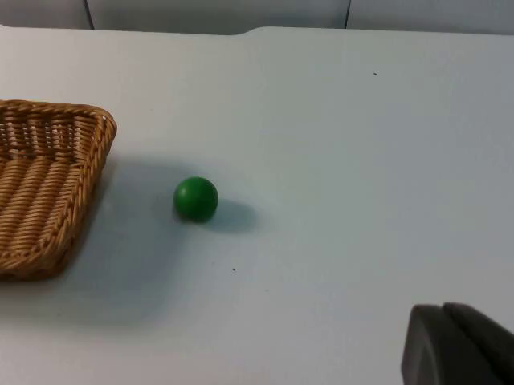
- Looking at the picture, what's the actual width of the ball at <197, 198>?
[A] 13 mm
[B] 19 mm
[C] 44 mm
[D] 29 mm
- [C] 44 mm
